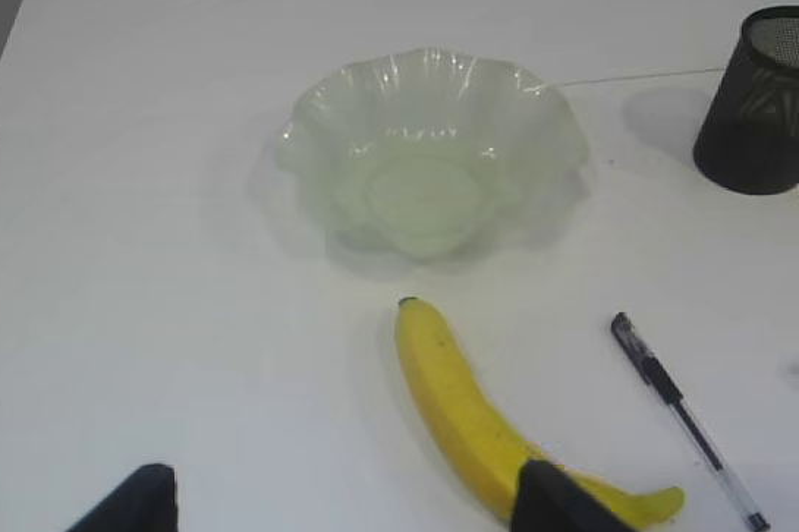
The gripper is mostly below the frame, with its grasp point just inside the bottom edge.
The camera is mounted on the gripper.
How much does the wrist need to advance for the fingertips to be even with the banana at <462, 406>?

254 mm

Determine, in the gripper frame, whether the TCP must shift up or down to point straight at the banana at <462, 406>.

down

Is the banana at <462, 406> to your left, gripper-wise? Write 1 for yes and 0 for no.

0

